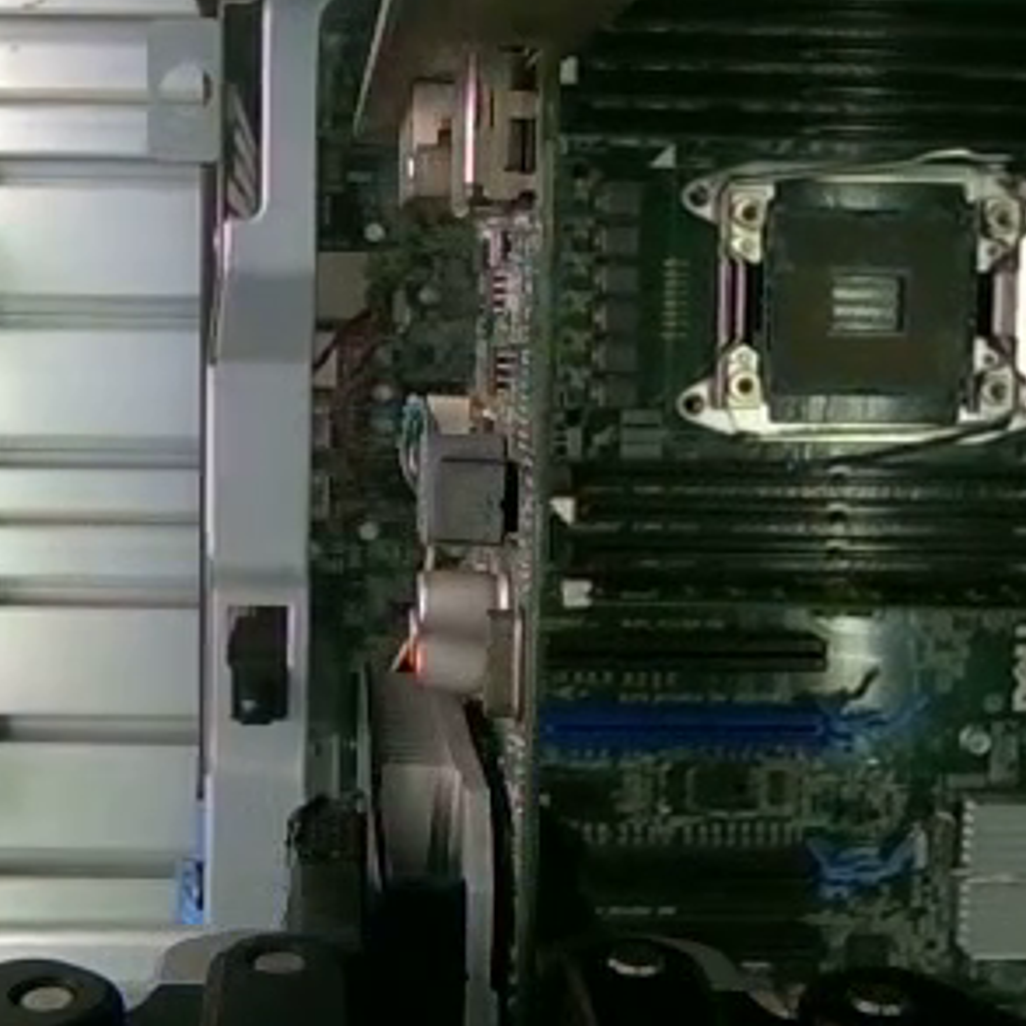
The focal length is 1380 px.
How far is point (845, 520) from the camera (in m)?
0.377
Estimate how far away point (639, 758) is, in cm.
38.1
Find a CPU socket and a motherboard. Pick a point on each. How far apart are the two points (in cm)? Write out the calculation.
CPU socket: at (866, 278), depth ≈ 37.3 cm
Motherboard: at (842, 421), depth ≈ 37.5 cm
Difference in the image plane ≈ 3.9 cm
Depth difference = 37.5 - 37.3 = 0.2 cm
Total distance = √(difference in the image plane² + depth difference²) = √(3.9² + 0.2²) = 3.9 cm
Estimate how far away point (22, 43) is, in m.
0.386
